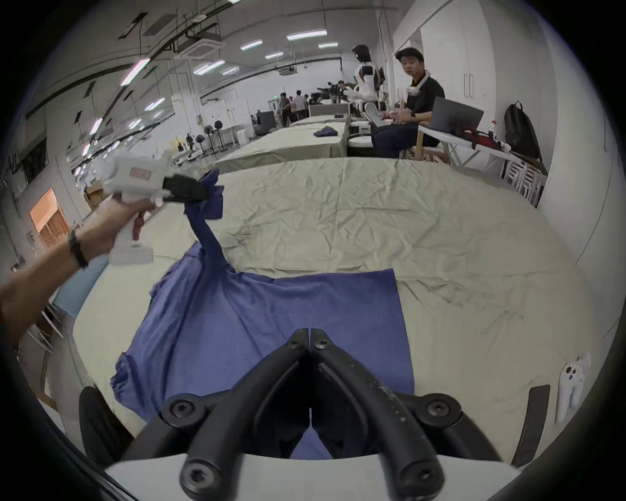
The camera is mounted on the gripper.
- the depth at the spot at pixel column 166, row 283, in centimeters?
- About 36.3 centimeters.
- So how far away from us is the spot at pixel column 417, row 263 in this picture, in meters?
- About 0.332 meters.
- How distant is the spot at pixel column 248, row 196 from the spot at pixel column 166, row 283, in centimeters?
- About 42.0 centimeters.
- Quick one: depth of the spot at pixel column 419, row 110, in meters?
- About 1.015 meters.
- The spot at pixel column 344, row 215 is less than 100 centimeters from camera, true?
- Yes.
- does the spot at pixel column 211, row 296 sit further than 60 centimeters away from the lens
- No.
